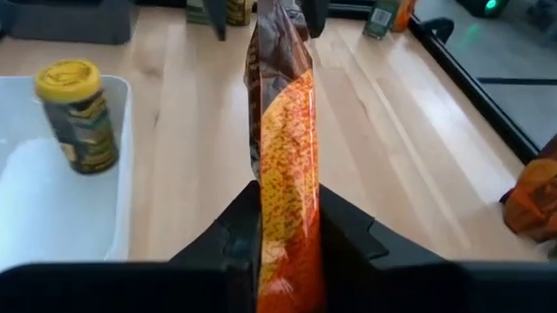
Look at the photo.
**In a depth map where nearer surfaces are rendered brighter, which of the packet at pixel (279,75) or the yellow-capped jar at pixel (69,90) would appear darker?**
The yellow-capped jar

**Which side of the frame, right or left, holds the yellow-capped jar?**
Left

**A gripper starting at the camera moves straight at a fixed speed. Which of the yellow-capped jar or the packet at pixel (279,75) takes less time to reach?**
The packet

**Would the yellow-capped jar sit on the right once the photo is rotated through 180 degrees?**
Yes

